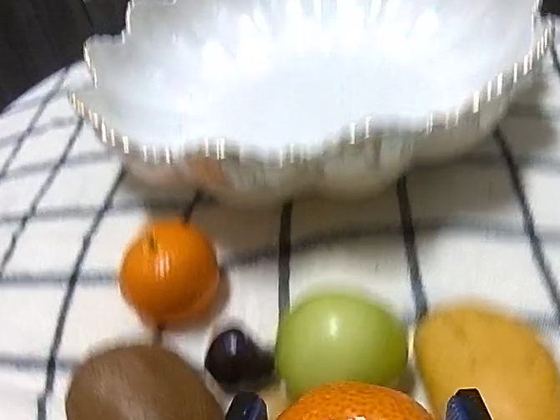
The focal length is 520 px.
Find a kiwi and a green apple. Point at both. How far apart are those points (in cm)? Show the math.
Kiwi: pixel (139, 417), depth ≈ 15.4 cm
Green apple: pixel (341, 346), depth ≈ 17.1 cm
Gap across the image ≈ 7.0 cm
Depth gap = 17.1 - 15.4 = 1.7 cm
Total distance = √(gap across the image² + depth gap²) = √(7.0² + 1.7²) = 7.2 cm
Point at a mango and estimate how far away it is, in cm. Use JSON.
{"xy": [494, 383], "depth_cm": 16.2}
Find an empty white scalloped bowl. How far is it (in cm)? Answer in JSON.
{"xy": [315, 87], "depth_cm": 33.8}
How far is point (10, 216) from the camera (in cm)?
29.3
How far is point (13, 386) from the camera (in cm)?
21.4
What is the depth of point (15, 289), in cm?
25.3
